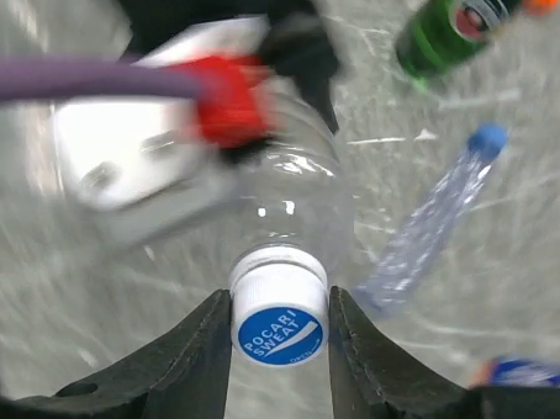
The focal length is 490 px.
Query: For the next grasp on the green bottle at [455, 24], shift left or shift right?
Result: right
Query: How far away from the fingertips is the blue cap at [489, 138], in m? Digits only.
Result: 0.40
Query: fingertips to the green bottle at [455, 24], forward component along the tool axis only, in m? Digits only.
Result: 0.30
